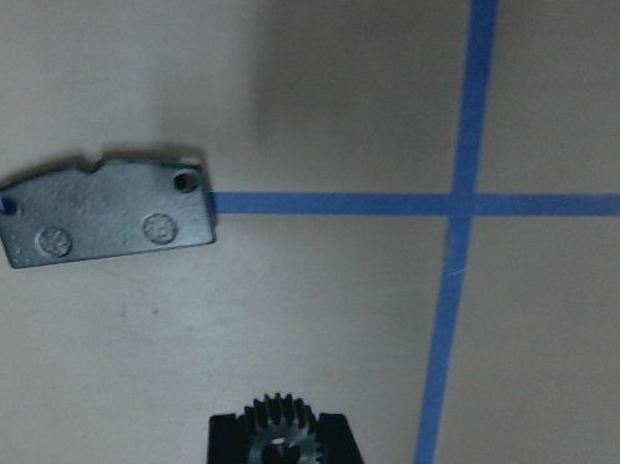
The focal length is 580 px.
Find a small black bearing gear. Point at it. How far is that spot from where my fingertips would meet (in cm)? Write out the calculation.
Where the fingertips would meet: pixel (277, 449), depth ≈ 16.0 cm
Small black bearing gear: pixel (283, 445), depth ≈ 14.5 cm
Ahead = object depth - fingertip depth = 14.5 - 16.0 = -1.5 cm
Right of the fingertips ≈ 0.0 cm
Down from the fingertips ≈ -0.6 cm
Straight-line distance = √(ahead² + right² + down²) = √((-1.5)² + 0.0² + (-0.6)²) = 1.6 cm
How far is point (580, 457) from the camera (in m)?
0.295
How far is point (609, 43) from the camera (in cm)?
21.5
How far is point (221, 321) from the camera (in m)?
0.266
